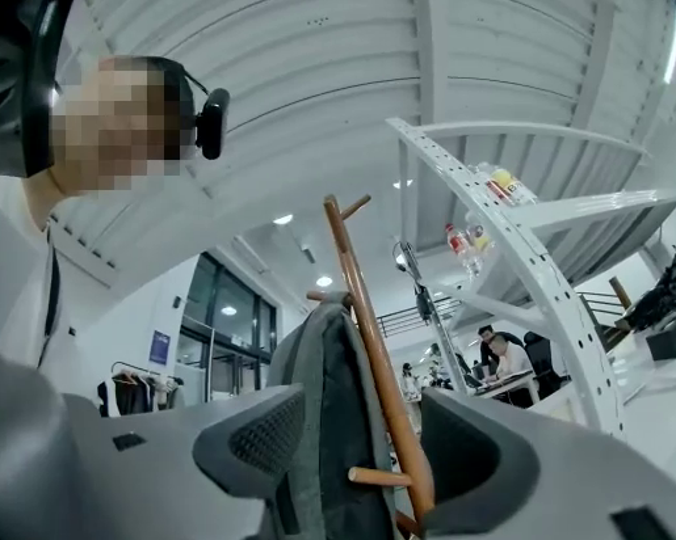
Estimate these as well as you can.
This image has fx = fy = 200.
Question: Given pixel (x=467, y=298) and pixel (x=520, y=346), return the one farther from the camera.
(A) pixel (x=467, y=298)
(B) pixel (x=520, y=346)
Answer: (B) pixel (x=520, y=346)

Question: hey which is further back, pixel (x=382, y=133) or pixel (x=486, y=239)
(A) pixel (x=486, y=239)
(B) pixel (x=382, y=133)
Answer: (B) pixel (x=382, y=133)

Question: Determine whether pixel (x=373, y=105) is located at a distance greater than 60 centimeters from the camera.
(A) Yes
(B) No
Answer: (A) Yes

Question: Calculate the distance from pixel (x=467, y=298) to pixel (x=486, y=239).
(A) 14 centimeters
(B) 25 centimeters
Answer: (A) 14 centimeters

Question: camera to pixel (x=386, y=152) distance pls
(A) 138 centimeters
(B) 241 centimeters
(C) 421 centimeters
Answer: (A) 138 centimeters

